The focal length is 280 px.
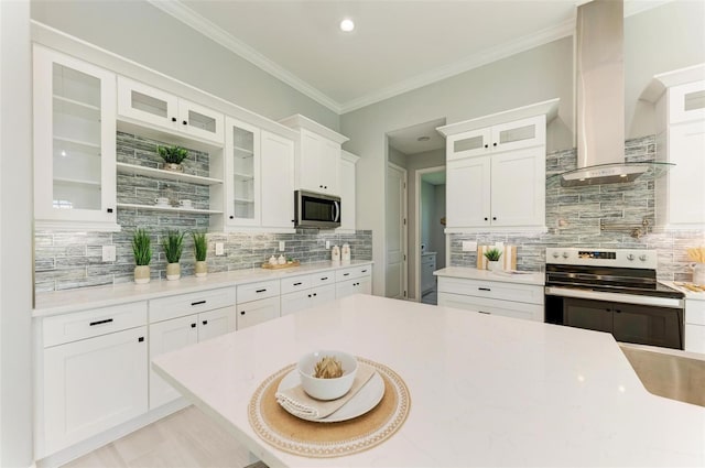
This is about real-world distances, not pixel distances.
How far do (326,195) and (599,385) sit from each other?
313 centimetres

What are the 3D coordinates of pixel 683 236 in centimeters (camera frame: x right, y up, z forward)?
(270, -2, 227)

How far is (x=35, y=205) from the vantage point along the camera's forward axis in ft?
5.05

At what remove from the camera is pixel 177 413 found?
1.98 metres

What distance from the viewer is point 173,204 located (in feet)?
7.78

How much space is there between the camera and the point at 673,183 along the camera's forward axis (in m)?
2.12

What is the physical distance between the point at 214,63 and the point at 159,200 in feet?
5.18

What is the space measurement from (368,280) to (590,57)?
10.6 ft

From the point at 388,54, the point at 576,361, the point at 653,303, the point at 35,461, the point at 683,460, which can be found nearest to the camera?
the point at 683,460

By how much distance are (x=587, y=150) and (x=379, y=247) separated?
98.1 inches

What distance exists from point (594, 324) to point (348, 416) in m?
2.37

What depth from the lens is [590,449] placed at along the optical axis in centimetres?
51

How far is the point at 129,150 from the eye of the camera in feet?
7.02

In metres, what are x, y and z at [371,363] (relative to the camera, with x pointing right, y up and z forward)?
(0.06, -0.40, 0.85)

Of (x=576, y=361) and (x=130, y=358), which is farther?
(x=130, y=358)

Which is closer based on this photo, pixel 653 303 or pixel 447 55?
pixel 653 303

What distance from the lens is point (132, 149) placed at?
2.16 m

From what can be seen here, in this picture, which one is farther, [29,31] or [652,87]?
[652,87]

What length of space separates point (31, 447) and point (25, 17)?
7.23 ft

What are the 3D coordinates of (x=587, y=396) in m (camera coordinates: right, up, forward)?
(0.56, -0.39, 0.67)

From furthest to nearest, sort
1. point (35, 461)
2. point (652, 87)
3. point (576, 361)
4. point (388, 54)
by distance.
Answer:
point (388, 54)
point (652, 87)
point (35, 461)
point (576, 361)

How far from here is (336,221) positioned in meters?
3.68

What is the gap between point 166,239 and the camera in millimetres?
2348
